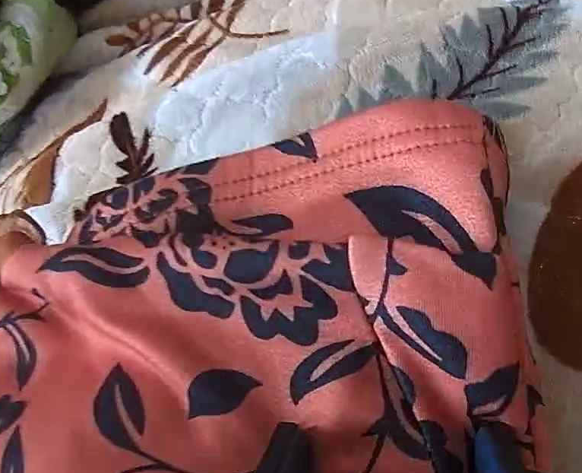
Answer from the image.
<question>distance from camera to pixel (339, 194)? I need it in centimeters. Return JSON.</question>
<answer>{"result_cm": 14.0}</answer>
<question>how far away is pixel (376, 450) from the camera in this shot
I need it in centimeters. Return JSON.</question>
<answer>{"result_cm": 9.6}</answer>
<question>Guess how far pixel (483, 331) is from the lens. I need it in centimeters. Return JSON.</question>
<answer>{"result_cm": 9.8}</answer>
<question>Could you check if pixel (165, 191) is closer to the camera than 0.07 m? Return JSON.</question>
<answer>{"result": false}</answer>
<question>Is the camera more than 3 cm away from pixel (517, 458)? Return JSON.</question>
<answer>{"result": true}</answer>
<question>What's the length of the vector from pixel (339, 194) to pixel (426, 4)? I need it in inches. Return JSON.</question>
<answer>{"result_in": 5.4}</answer>
